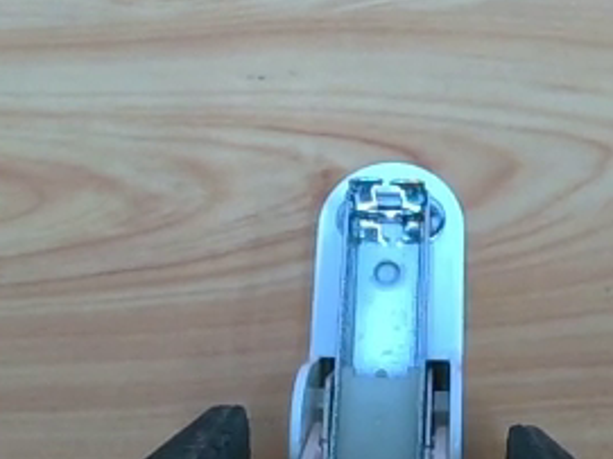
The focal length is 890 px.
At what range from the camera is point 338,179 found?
7.00 inches

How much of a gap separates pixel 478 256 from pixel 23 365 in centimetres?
9.1

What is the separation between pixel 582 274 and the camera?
164 mm

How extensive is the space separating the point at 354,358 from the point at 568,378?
0.136 feet

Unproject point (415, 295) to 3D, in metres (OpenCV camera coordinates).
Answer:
(0.019, 0.012, 0.154)

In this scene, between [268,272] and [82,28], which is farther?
[82,28]

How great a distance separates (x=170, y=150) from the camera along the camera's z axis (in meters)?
0.186

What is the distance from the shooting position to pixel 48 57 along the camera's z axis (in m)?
0.198

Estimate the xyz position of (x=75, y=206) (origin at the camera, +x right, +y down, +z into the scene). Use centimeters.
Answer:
(-4.6, -0.4, 18.5)

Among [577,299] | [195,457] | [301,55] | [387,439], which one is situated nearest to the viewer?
[195,457]

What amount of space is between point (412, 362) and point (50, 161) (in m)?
0.089

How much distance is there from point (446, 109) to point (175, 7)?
0.206 feet

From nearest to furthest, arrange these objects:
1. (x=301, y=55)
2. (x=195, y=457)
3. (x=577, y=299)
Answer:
(x=195, y=457) → (x=577, y=299) → (x=301, y=55)

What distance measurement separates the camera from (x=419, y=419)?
14.0 centimetres

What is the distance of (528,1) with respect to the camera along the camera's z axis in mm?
185

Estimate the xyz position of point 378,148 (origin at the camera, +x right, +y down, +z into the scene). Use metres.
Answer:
(0.015, -0.016, 0.179)

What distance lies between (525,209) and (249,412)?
0.066m

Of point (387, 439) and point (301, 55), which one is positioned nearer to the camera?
point (387, 439)

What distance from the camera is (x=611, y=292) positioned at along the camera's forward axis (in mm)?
162

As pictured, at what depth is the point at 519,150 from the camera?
17.4 centimetres

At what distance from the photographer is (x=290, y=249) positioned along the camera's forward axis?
0.174m

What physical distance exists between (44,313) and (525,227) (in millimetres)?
96

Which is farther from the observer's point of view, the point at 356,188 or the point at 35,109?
the point at 35,109
